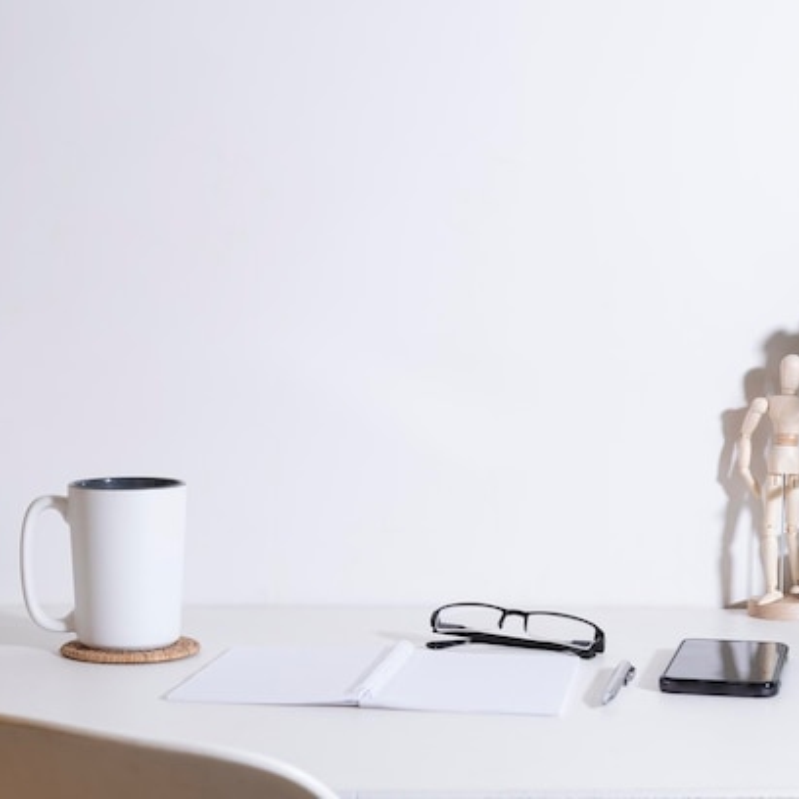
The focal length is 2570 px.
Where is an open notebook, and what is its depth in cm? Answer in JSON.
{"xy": [386, 680], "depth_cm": 177.5}
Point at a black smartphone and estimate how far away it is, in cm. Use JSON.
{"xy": [725, 668], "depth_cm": 178.2}
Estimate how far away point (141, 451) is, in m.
2.077
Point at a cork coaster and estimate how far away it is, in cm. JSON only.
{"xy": [130, 655], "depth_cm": 184.9}
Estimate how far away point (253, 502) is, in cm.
207.9
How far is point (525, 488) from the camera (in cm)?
207.0
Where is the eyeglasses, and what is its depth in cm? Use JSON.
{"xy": [516, 629], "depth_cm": 197.7}
